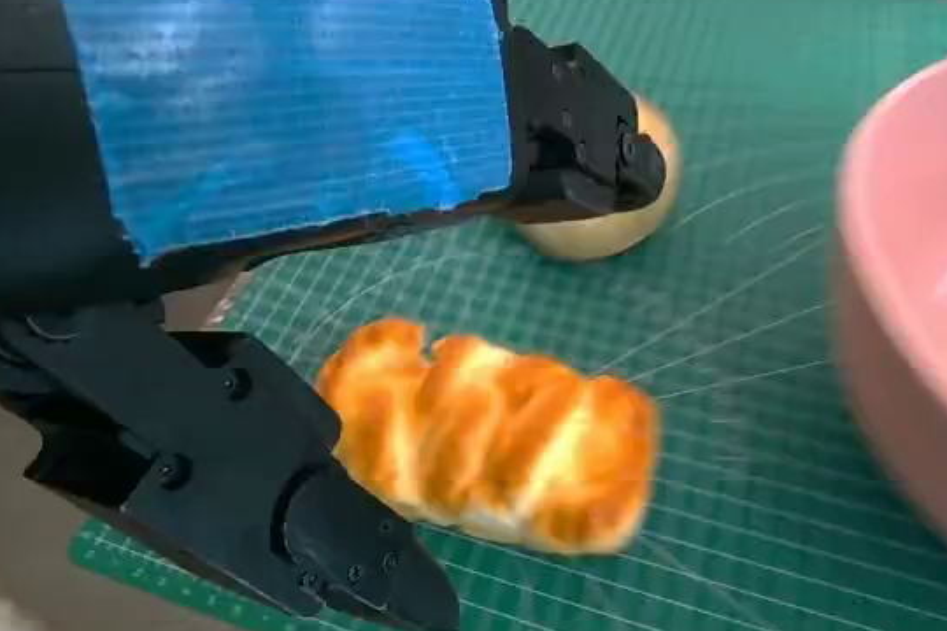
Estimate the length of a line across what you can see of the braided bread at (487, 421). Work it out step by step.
Real span ≈ 5.6 cm
Edge pixels: (460, 530), (506, 350)
Span in the image = sqrt((506 - 460)^2 + (530 - 350)^2) = 186 px
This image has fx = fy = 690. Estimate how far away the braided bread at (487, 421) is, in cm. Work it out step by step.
Depth = focal length * real span / span in the image = 690 * 5.6 / 186 = 20.8 cm
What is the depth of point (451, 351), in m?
0.213
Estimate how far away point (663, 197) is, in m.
0.276
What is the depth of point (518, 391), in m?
0.202
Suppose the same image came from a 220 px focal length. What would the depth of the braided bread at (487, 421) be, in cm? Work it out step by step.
Depth = focal length * real span / span in the image = 220 * 5.6 / 186 = 6.6 cm
